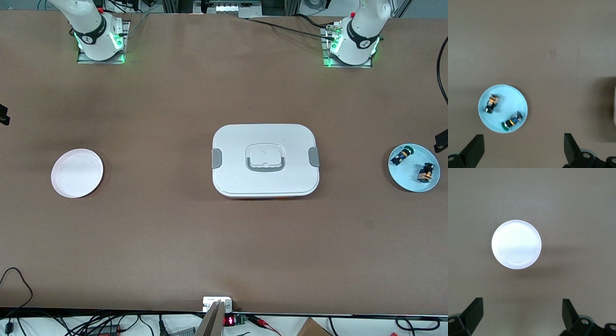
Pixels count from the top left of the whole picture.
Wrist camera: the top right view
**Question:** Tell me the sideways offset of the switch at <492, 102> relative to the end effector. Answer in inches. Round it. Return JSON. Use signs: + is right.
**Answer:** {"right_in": -6}

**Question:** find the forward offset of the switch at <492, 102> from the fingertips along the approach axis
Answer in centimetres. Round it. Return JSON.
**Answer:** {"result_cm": 33}

